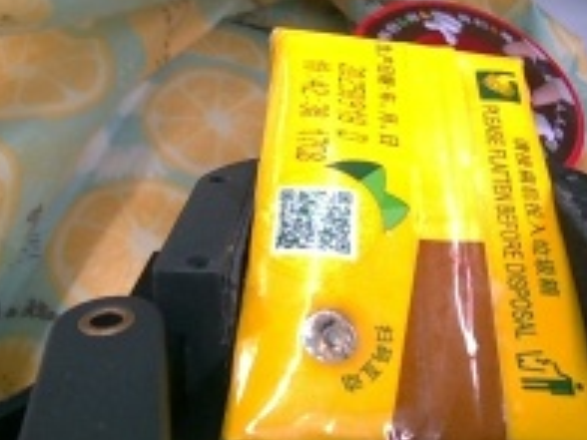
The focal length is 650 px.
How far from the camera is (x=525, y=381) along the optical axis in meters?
0.073

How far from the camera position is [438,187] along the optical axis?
9.0 cm

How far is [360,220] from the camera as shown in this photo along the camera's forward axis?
0.086m

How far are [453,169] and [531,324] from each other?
25 mm

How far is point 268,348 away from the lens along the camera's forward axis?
74mm

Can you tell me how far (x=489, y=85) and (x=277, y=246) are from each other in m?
0.046

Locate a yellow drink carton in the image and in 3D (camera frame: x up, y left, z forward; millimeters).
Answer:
(411, 279), at (-7, -15, 80)

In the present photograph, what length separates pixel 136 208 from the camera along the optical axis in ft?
0.673

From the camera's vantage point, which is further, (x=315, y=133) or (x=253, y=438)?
(x=315, y=133)

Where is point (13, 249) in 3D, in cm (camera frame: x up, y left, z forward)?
(-0.7, 6.6, 15.6)

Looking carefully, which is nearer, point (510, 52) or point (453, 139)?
point (453, 139)

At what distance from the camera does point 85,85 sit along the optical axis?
6.95 inches

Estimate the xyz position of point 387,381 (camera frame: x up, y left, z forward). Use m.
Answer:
(-0.018, -0.011, 0.072)

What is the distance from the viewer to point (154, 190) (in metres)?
0.210

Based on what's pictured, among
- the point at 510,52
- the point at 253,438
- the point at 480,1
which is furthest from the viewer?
the point at 480,1

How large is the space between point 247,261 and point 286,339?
12 mm

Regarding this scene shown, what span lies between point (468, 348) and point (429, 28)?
11.5 cm

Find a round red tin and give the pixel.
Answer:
(531,67)

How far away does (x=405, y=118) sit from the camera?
9.6cm
